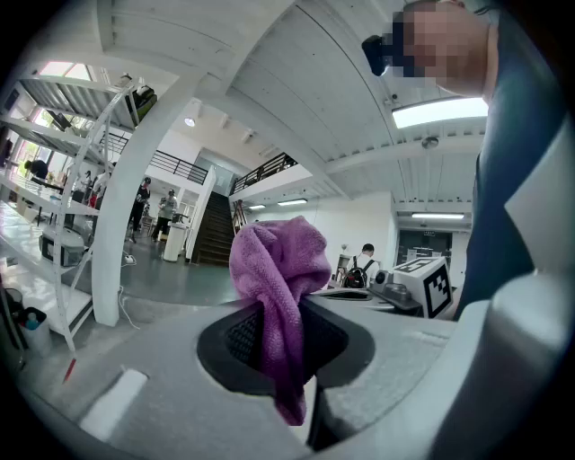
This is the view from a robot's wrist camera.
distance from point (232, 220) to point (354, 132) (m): 4.91
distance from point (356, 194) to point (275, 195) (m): 2.62
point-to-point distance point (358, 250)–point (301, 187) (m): 2.17
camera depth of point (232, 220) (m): 5.22
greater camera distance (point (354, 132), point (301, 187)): point (301, 187)
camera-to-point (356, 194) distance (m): 3.08
